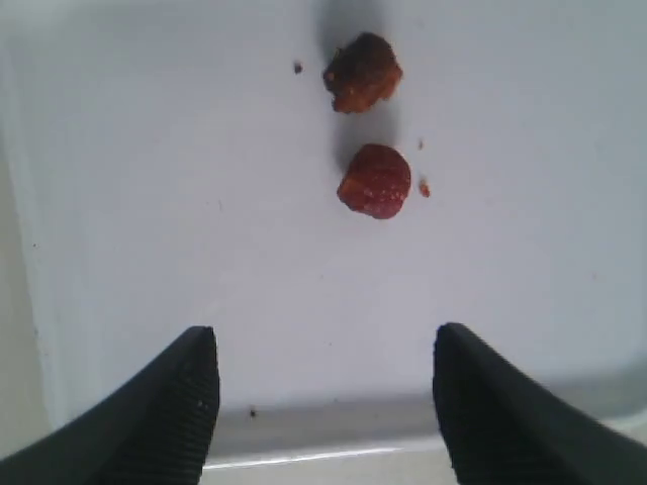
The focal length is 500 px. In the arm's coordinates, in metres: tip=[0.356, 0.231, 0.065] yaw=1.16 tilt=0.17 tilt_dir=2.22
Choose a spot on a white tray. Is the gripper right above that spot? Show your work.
White tray: pixel (152, 201)
Spot straight below the gripper: (305, 263)
Error right in the image ≈ -0.059 m
Error up in the image ≈ 0.026 m
Image right, in the arm's axes = (cos(yaw), sin(yaw)) = (cos(1.16), sin(1.16)) = (0.399, 0.917)
Image up, in the arm's axes = (-sin(yaw), cos(yaw)) = (-0.917, 0.399)
Move = error right × image right + error up × image up = -0.059 × (0.399, 0.917) + 0.026 × (-0.917, 0.399) = (-0.047, -0.044) m
Goal = tip + move = (0.356, 0.231) + (-0.047, -0.044) = (0.309, 0.187) m
Distance to move = √((-0.047)² + (-0.044)²) = 0.064 m
Lined up (within 0.02 m)? 0.064 ≥ 0.02, so no
